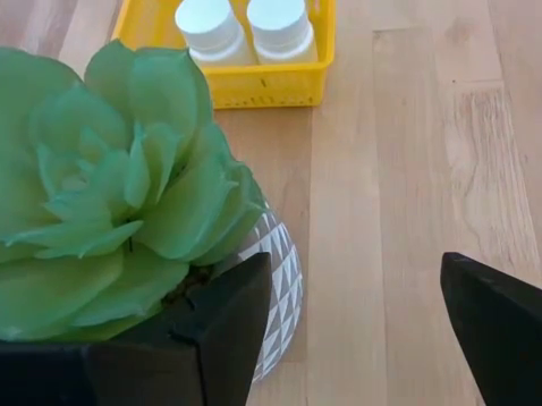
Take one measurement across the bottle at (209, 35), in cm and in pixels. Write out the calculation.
Actual size ≈ 3.5 cm
Edge pixels: (188, 45), (239, 22)
Size in pixels = √((239 − 188)² + (45 − 22)²) = 56 px
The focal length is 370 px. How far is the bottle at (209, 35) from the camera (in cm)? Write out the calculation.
Depth = focal length × actual size ÷ size in pixels = 370 × 3.5 ÷ 56 = 23.1 cm
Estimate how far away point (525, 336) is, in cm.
6.8
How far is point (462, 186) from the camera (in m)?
0.241
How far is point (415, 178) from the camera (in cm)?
24.7
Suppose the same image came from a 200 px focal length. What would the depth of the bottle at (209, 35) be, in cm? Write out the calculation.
Depth = focal length × actual size ÷ size in pixels = 200 × 3.5 ÷ 56 = 12.5 cm
